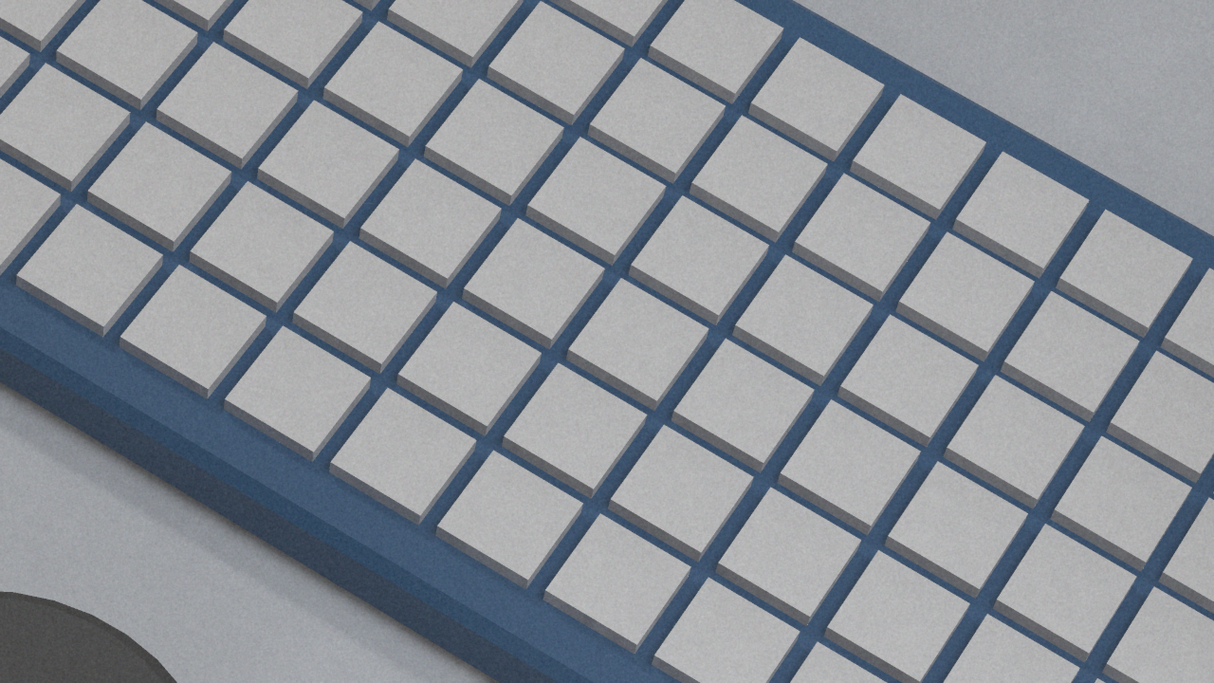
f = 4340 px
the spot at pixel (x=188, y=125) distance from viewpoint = 68.0 centimetres.
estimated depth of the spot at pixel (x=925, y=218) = 69.3 centimetres.
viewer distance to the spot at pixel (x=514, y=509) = 65.1 centimetres.
